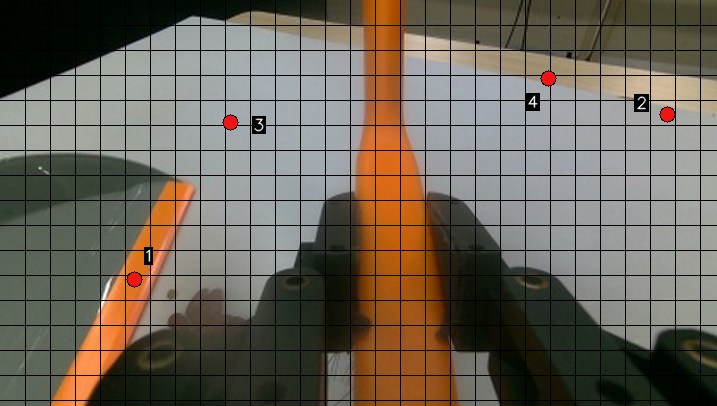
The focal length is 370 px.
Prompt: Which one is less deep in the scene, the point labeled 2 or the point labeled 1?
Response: the point labeled 1

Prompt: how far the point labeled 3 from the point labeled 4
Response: around 11.8 inches

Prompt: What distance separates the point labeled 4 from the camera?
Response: around 13.9 inches

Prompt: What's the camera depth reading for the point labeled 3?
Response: around 12.1 inches

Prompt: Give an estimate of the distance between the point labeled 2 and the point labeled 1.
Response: around 14.4 inches

